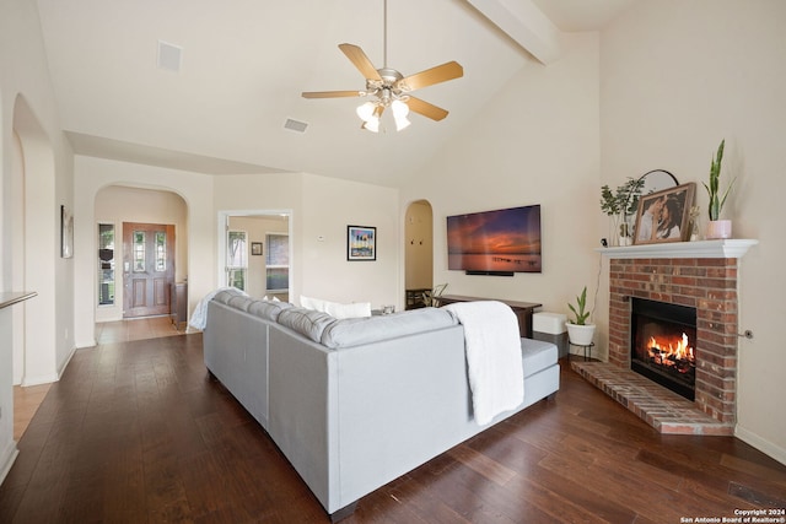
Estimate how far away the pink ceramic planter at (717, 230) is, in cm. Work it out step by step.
Endpoints: (706, 229), (732, 229)
Physical span ~ 17.5 cm
Span in the image = 732 - 706 = 26 px
Focal length ~ 340 px
Distance from the camera = focal length * physical span / span in the image = 340 * 17.5 / 26 = 228.8 cm
